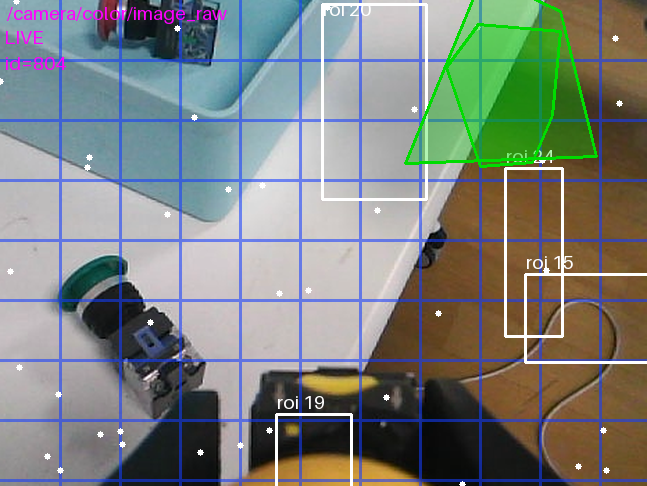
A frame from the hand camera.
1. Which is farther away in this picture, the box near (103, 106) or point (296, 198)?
point (296, 198)
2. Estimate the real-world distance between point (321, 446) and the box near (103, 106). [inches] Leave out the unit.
11.8
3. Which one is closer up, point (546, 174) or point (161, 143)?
point (161, 143)
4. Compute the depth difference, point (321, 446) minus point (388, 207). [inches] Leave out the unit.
-12.9
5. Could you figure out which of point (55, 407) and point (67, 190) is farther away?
point (67, 190)
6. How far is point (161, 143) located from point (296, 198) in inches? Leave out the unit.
3.8
